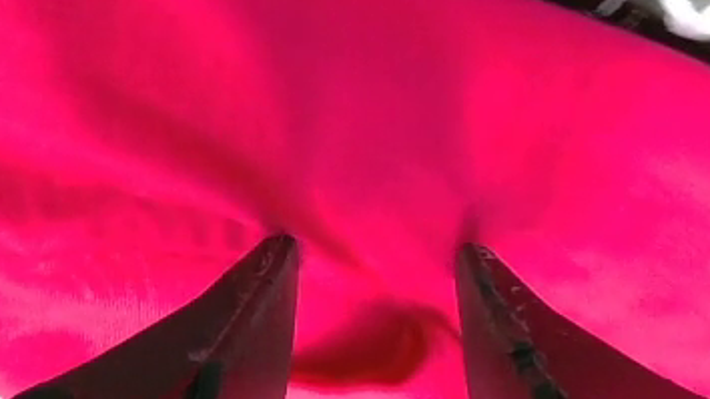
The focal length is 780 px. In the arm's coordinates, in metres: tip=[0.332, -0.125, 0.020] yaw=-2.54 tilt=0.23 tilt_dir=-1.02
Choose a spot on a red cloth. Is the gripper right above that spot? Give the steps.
Red cloth: at (65, 83)
Where the gripper would land: (376, 263)
Error right in the image ≈ -0.048 m
Error up in the image ≈ 0.044 m
Image right, in the arm's axes = (cos(yaw), sin(yaw)) = (cos(-2.54), sin(-2.54)) = (-0.824, -0.566)
Image up, in the arm's axes = (-sin(yaw), cos(yaw)) = (0.566, -0.824)
Move = error right * image right + error up * image up = -0.048 * (-0.824, -0.566) + 0.044 * (0.566, -0.824) = (0.064, -0.009) m
Goal = tip + move = (0.332, -0.125) + (0.064, -0.009) = (0.396, -0.134) m
Length of the move = sqrt(0.064^2 + (-0.009)^2) = 0.065 m
Lined up (within 0.02 m)? 0.065 >= 0.02, so no
